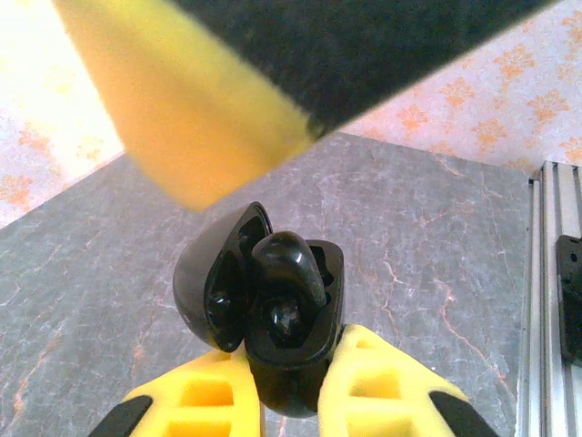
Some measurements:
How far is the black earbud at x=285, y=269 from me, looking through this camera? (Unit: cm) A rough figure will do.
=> Somewhere near 8 cm.
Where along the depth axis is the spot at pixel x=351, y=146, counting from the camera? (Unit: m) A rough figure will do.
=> I'd estimate 0.70 m.
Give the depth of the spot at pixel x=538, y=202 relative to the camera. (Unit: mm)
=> Depth: 560 mm.
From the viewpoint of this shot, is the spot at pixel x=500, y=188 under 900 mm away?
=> Yes.
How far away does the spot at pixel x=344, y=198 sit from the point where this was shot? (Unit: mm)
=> Somewhere near 574 mm.
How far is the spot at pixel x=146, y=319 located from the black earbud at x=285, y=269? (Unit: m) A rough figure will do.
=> Roughly 0.38 m.
